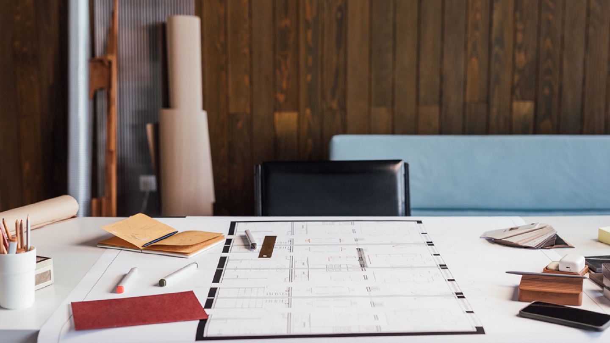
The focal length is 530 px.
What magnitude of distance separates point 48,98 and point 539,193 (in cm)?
279

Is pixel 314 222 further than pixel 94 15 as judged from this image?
No

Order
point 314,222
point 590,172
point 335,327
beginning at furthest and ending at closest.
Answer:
point 590,172 → point 314,222 → point 335,327

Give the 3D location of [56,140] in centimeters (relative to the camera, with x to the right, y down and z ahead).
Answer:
(-148, -19, 316)

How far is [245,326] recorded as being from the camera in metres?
0.87

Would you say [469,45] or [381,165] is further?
[469,45]

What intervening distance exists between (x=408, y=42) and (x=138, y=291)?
2394mm

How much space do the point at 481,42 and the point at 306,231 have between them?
6.80 ft

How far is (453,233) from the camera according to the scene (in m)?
1.41

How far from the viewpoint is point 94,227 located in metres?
1.47

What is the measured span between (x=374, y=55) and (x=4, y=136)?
7.33ft

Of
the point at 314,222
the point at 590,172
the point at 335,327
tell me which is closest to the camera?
the point at 335,327

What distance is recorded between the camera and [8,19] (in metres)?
3.06

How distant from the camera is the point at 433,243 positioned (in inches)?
51.7

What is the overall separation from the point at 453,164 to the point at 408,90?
0.55 meters

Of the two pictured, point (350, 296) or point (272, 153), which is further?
point (272, 153)

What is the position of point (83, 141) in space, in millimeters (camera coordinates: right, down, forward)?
(-1166, -159, 2799)

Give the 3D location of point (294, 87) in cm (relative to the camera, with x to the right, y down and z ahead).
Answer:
(-6, -49, 307)

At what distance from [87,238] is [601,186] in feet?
8.24

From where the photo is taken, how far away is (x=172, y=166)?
2867 mm

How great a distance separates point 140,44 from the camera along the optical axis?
2.94 metres

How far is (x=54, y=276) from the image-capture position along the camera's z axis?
109 centimetres

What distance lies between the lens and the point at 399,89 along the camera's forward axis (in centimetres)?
306
